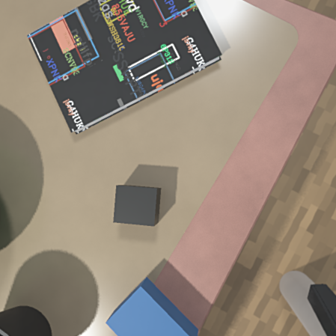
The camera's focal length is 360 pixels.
camera range to the block near (137, 205) = 34 cm
the block near (137, 205) → the book near (122, 50) length = 16 cm
range to the spot at (169, 58) = 36 cm
real distance the spot at (320, 120) to the spot at (217, 320) = 67 cm
